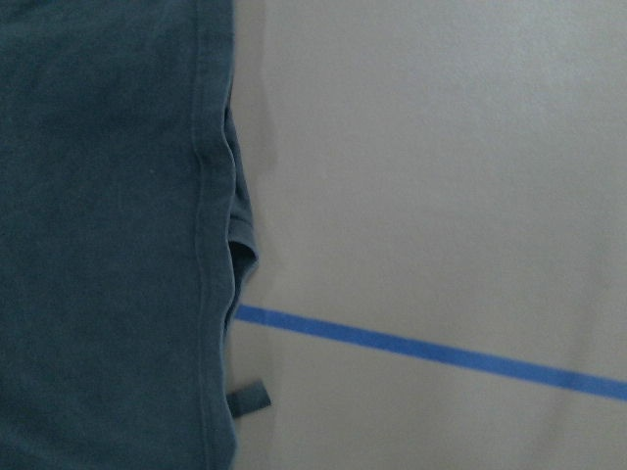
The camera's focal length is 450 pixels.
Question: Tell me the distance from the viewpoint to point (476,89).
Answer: Somewhere near 0.250 metres.

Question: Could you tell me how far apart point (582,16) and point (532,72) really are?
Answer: Somewhere around 0.040 metres.

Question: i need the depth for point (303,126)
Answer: Around 0.263 metres.

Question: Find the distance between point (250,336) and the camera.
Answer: Its depth is about 0.263 metres.

